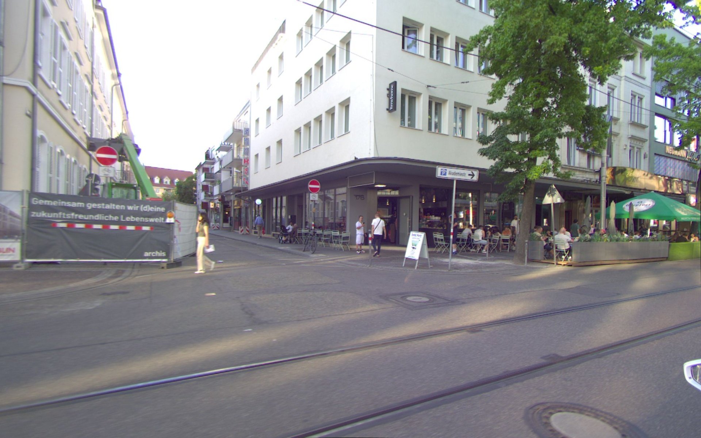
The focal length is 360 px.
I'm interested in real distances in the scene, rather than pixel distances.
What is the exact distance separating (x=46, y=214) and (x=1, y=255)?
1365 mm

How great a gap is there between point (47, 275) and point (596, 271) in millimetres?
15354

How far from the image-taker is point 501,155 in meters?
13.1

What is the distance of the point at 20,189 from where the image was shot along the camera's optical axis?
991 centimetres

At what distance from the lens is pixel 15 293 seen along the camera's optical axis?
6.64m

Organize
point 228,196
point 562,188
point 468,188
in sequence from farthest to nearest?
point 228,196 > point 562,188 > point 468,188

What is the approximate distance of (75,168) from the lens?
17161 mm

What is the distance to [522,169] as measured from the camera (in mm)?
13244

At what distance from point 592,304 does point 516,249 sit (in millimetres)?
7386

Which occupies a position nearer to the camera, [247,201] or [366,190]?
[366,190]

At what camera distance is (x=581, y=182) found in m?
19.4

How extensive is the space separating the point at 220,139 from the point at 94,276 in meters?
41.5

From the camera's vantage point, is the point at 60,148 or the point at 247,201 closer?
the point at 60,148

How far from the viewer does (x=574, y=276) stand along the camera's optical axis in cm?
1038

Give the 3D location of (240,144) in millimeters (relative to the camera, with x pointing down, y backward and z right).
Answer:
(-8089, -39211, -12338)

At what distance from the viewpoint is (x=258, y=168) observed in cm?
3155

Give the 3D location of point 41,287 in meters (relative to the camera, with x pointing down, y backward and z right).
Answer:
(1.27, -7.24, -6.27)

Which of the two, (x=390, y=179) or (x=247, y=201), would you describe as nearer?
(x=390, y=179)

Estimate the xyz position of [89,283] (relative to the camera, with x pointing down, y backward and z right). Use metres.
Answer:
(1.29, -7.85, -5.75)

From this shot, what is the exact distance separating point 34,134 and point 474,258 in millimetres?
15236

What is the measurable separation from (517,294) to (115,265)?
36.0 feet

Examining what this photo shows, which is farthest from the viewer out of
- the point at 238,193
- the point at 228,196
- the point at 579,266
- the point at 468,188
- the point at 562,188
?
the point at 228,196

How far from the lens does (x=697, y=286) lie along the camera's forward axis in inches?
354
